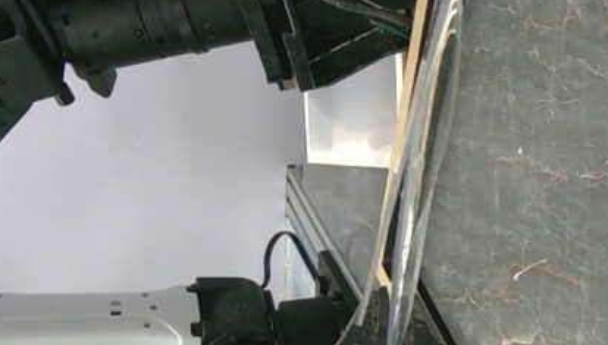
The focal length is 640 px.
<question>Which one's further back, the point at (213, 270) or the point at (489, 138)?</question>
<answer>point at (213, 270)</answer>
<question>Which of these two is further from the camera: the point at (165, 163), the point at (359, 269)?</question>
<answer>point at (165, 163)</answer>
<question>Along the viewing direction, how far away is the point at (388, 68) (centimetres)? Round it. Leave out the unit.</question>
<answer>47</answer>
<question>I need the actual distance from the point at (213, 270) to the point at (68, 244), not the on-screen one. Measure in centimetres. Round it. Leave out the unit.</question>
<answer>19</answer>
